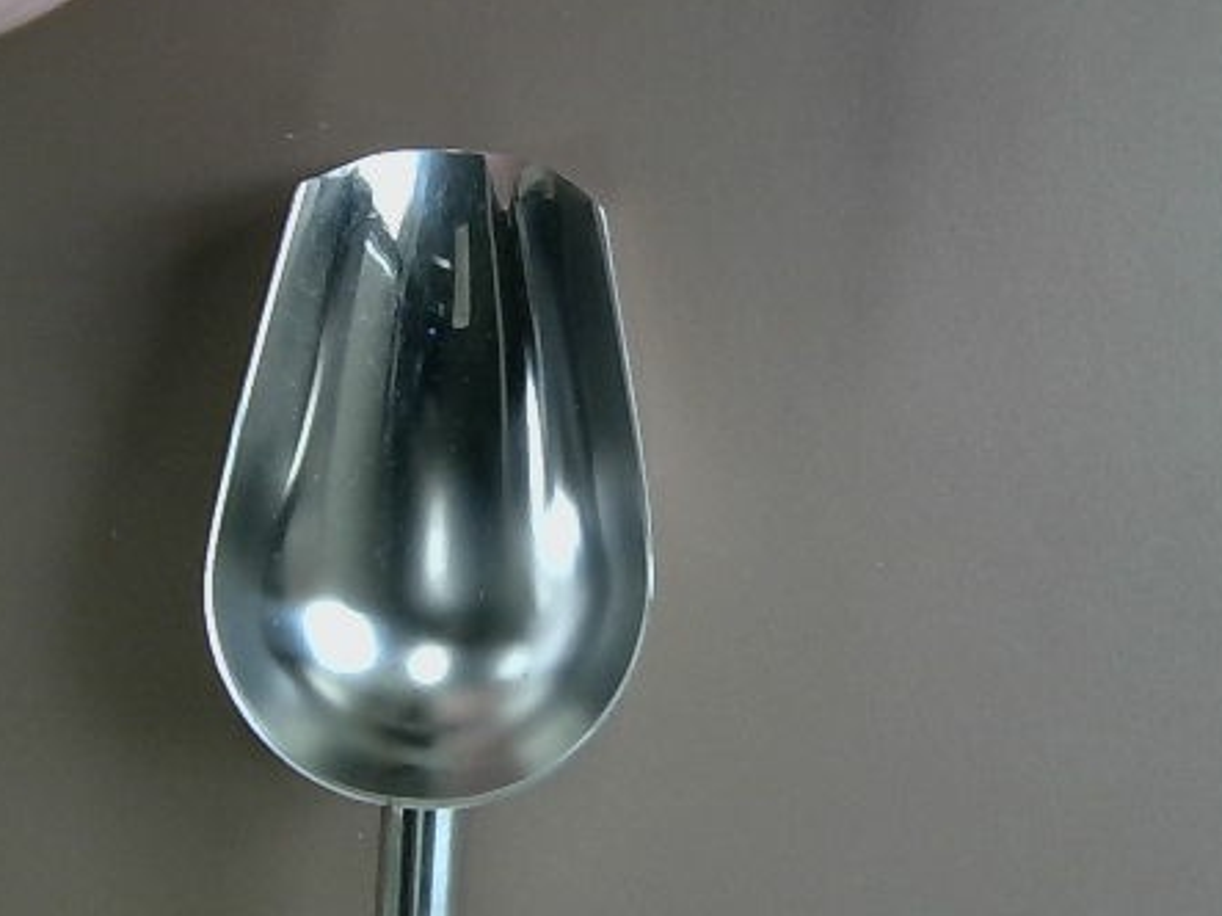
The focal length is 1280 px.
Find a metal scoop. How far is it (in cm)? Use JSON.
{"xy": [431, 575], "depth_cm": 29.8}
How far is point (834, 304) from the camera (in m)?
0.309
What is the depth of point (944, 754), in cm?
32.4
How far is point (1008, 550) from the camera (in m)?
0.317
